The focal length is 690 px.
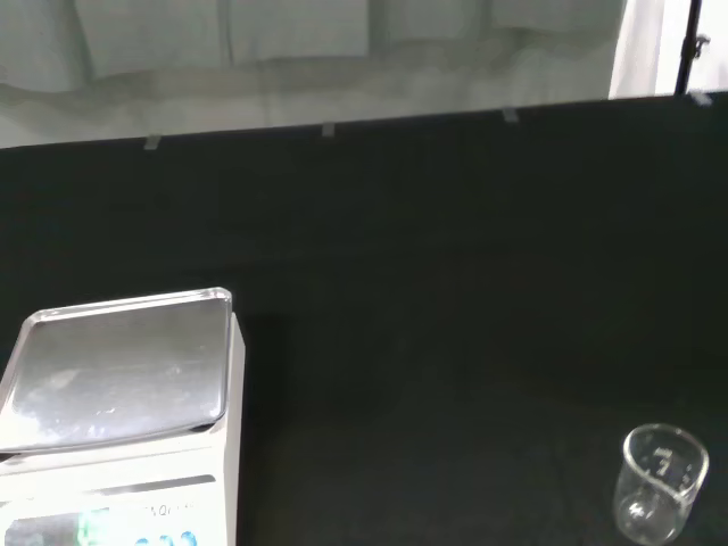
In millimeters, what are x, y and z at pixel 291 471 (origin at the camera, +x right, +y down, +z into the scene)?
(-62, 162, 570)

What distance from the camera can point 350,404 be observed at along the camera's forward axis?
62.1 centimetres

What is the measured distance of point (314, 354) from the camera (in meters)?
0.670

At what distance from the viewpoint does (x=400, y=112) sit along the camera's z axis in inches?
51.54

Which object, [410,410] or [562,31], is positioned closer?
[410,410]

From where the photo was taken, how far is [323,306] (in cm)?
72.2

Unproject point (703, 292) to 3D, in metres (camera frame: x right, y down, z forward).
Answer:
(0.339, 0.019, 0.707)

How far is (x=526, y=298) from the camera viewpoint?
28.15 inches

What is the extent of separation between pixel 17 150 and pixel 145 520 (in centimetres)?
71.9

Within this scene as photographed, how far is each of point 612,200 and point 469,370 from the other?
332 mm

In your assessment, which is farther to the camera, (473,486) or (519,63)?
(519,63)

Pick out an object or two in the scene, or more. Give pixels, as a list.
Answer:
- beaker [661, 481]

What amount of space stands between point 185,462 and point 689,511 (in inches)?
14.19

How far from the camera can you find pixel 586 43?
4.172 ft

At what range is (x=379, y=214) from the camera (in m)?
0.845

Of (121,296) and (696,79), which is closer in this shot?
(121,296)

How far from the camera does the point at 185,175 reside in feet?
3.083

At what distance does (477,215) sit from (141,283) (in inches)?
15.50
